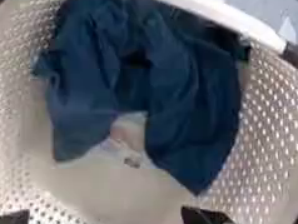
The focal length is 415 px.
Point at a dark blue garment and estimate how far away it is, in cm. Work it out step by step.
Location: (147, 76)
Opposite edges: (35, 62), (239, 111)
Size in the image = √((239 − 35)² + (111 − 62)²) = 210 px
Physical size ≈ 21.5 cm
Distance = focal length × physical size / size in the image = 415 × 21.5 / 210 = 42.5 cm
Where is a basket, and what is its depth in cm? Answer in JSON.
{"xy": [4, 113], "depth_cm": 41.1}
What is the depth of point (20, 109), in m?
0.447
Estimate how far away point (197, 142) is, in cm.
46.4
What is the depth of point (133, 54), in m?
0.401
